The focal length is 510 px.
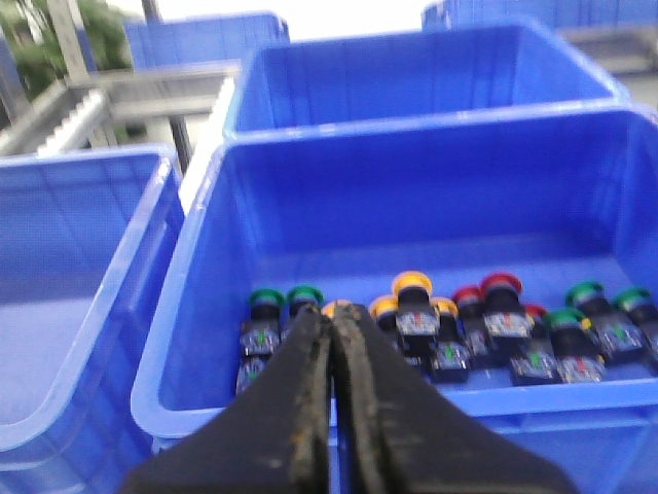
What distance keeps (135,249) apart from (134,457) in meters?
0.151

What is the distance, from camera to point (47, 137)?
100.1 centimetres

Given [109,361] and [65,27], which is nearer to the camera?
[109,361]

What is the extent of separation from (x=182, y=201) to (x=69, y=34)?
88.3 cm

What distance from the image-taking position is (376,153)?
1.694 feet

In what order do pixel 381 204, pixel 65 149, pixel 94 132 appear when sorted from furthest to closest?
pixel 94 132 > pixel 65 149 > pixel 381 204

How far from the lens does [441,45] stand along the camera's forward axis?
74.8 centimetres

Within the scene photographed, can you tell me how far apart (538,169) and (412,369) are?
19.84 inches

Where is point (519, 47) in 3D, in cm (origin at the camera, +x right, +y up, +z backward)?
(27.7, 25.9, -74.6)

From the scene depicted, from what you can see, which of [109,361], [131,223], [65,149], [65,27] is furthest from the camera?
[65,27]

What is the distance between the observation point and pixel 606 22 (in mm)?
1359

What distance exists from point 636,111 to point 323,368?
515 millimetres

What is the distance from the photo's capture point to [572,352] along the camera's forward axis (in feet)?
1.432

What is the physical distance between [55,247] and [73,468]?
0.323m

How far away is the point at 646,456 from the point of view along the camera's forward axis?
12.08 inches

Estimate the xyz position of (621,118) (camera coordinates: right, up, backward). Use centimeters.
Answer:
(28.5, 10.4, -49.9)

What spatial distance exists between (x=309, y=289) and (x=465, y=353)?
16.0 cm

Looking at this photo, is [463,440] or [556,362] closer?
[463,440]

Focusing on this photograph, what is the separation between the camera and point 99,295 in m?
0.344

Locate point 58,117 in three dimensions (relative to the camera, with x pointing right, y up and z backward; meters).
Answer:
(-0.542, 0.216, -1.022)

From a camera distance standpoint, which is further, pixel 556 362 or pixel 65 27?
pixel 65 27

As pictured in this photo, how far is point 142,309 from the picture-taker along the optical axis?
0.374 metres

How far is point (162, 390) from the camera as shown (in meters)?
0.290
